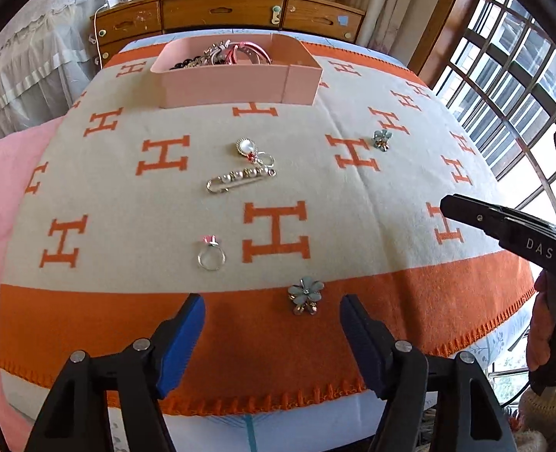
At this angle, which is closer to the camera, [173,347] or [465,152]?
[173,347]

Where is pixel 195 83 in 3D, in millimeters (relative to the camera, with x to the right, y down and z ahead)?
(-80, -144, 196)

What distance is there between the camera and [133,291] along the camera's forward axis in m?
0.128

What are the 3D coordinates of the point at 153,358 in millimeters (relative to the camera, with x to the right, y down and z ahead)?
(-42, 44, 62)

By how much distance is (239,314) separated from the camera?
5.27 inches

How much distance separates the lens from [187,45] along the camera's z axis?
240 millimetres

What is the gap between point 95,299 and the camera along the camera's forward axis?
0.119 meters

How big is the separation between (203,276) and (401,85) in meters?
0.461

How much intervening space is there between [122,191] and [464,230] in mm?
330

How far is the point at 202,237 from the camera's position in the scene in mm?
153

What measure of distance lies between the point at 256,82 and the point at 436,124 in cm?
29.5

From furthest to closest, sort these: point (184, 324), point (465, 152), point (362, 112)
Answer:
point (465, 152)
point (362, 112)
point (184, 324)

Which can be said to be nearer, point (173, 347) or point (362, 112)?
point (173, 347)

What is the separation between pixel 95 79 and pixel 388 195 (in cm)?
45.5

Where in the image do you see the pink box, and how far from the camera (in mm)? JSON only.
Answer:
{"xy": [232, 79], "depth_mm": 202}

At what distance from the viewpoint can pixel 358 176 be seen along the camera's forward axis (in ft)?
0.660

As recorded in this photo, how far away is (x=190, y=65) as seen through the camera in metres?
0.218

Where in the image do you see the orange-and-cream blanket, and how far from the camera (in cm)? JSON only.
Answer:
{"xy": [179, 215], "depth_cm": 15.8}

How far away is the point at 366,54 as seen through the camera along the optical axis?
1.329 feet
